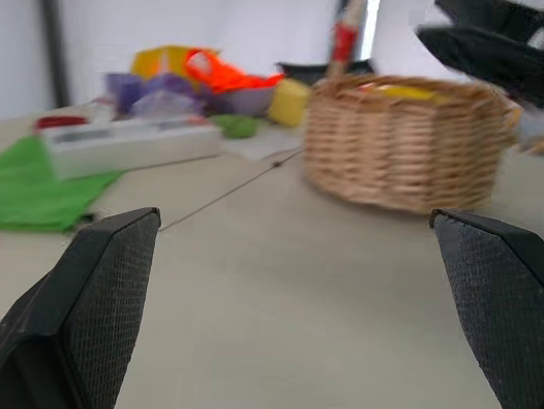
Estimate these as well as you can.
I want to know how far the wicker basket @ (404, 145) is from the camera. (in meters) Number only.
0.354

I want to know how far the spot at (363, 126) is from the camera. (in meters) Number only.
0.363

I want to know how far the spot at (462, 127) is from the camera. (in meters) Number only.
0.348

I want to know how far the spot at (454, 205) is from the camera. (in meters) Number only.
0.376

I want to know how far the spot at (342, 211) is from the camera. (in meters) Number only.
0.391

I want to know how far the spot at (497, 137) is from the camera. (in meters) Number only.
0.374

